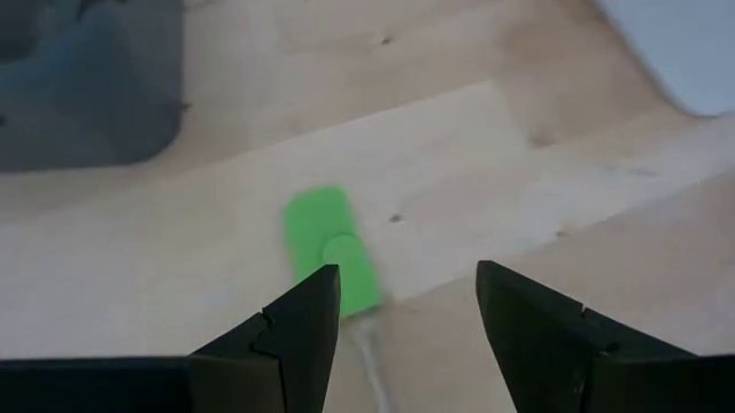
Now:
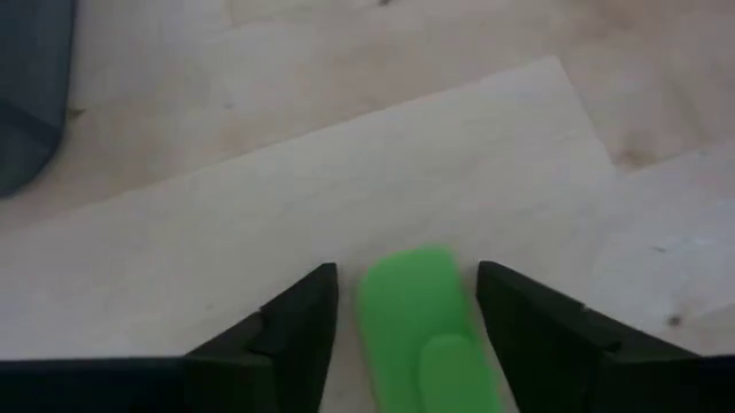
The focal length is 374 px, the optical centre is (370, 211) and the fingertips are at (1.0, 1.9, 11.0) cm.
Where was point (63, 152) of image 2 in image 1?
[180, 132]
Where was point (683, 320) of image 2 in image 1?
[567, 233]
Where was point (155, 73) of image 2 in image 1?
[234, 85]
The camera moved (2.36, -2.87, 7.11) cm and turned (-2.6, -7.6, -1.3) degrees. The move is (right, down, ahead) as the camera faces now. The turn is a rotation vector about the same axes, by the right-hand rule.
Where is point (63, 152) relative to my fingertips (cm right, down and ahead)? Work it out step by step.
Match in image 1: (180, 132)
Lens distortion: small
Without the rotation = (180, 132) rotated by (2.6, 7.6, 1.3) degrees = (239, 115)
Shift in x = 239 - 63 = 176 px
Pixels from centre = 239 - 370 = -131 px
Depth = (focal length * move right - pixels from centre * move ahead) / shift = (374 * 2.36 - (-131) * 7.11) / 176 = (882.64 - (-931.41)) / 176 = 1814.05 / 176 = 10.3 cm
Right of the camera ≈ -8.6 cm
Down from the camera ≈ -1.7 cm
From the fingertips = (right, down, depth) - fingertips = (-8.6, -1.7, 10.3) - (1.0, 1.9, 11.0) = (-9.6, -3.6, -0.7) cm
Would the fingertips close on that exact spot? no
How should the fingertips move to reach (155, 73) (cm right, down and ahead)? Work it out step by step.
Match in image 1: (234, 85)
Lens distortion: small
Without the rotation = (234, 85) rotated by (2.6, 7.6, 1.3) degrees = (289, 69)
Shift in x = 289 - 155 = 134 px
Pixels from centre = 289 - 370 = -81 px
Depth = (focal length * move right - pixels from centre * move ahead) / shift = (374 * 2.36 - (-81) * 7.11) / 134 = (882.64 - (-575.91)) / 134 = 1458.55 / 134 = 10.9 cm
Right of the camera = (x - centre x) * depth / focal length = (155 - 370) * 10.9 / 374 = -6.3 cm
Down from the camera = (y - centre y) * depth / focal length = (73 - 211) * 10.9 / 374 = -4.0 cm
From the fingertips = (right, down, depth) - fingertips = (-6.3, -4.0, 10.9) - (1.0, 1.9, 11.0) = (-7.3, -5.9, -0.1) cm
Would the fingertips close on that exact spot? no
